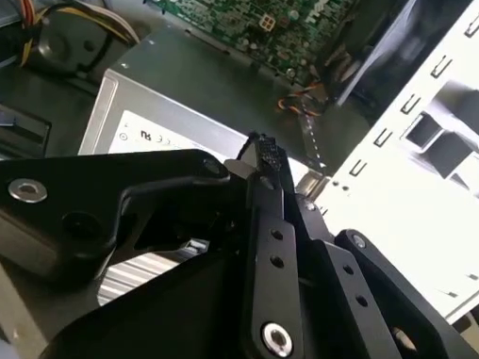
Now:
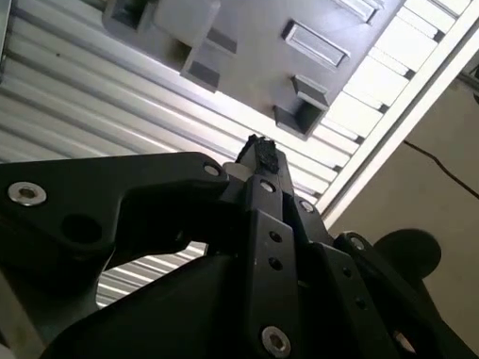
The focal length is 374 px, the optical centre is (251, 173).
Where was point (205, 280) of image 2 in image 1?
on the gripper
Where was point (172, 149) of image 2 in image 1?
[390, 224]
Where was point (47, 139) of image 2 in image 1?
hidden
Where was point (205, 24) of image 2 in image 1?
out of view
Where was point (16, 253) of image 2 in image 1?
on the gripper
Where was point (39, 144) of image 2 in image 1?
hidden
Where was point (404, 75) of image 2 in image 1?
out of view
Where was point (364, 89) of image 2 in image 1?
out of view
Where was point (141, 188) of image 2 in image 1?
on the gripper
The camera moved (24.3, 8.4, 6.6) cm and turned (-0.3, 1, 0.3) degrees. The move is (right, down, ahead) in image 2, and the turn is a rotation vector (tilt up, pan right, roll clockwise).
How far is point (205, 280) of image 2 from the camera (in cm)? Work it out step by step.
Match in image 1: it moves with the camera, so can't triangulate
Depth by eye ≈ 7.8 cm
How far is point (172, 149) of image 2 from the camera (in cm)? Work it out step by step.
Match in image 1: (390, 224)
Lens distortion: small
Without the rotation = (390, 224) rotated by (0.3, -1, -0.3) degrees = (383, 221)
Parallax in x = 383 - 172 = 211 px
Pixels from centre = 383 - 251 = 132 px
Depth = (focal length * move right - pixels from centre * move ahead) / parallax = (374 * 24.3 - 132 * 6.6) / 211 = (9088.2 - 871.2) / 211 = 8217 / 211 = 38.9 cm
